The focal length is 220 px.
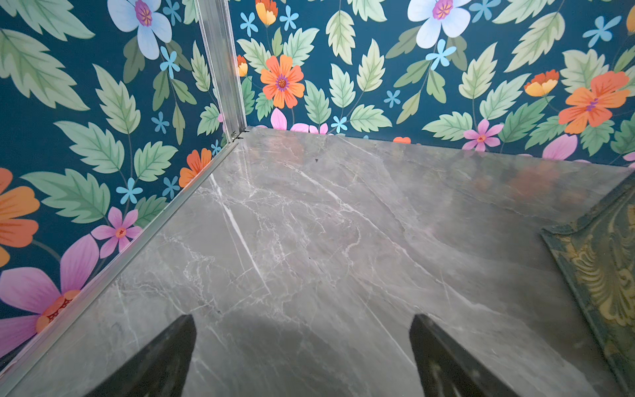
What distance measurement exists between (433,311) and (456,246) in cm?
8.3

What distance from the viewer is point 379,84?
384 mm

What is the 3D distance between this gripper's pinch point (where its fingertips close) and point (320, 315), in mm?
96

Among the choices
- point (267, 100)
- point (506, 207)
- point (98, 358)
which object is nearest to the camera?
point (98, 358)

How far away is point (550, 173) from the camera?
0.34 metres

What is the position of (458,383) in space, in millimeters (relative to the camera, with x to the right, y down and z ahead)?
(43, 48, 62)

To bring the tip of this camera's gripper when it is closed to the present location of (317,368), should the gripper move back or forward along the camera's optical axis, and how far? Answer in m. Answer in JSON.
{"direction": "forward", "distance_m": 0.062}

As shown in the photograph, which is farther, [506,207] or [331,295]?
[506,207]

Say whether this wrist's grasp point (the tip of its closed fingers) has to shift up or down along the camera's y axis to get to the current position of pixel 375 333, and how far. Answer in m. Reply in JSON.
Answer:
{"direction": "down", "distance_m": 0.047}

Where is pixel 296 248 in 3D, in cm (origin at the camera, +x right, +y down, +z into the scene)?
(-1.2, 4.8, 23.2)

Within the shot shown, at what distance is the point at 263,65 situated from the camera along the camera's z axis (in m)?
0.41

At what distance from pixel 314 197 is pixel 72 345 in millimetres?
251

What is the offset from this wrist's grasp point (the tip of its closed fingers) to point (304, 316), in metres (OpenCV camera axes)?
(-0.002, 0.039, 0.087)

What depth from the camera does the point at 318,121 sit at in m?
0.45

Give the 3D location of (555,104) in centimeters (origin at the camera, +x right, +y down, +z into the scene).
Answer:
(38.2, -13.8, 34.0)

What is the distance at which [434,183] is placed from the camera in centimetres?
31.4

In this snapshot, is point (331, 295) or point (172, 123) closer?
point (331, 295)

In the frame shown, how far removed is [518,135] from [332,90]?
324 mm

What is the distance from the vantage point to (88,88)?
0.23 metres

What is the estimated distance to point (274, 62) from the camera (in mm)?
406

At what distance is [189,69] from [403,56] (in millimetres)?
341

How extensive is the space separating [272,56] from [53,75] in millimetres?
296

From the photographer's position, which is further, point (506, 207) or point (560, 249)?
point (506, 207)

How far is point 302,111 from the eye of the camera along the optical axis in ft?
1.45

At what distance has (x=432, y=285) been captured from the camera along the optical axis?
0.20 meters

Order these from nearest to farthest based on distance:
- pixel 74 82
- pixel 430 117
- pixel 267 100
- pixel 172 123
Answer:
1. pixel 74 82
2. pixel 172 123
3. pixel 430 117
4. pixel 267 100

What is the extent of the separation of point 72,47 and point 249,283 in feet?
0.90
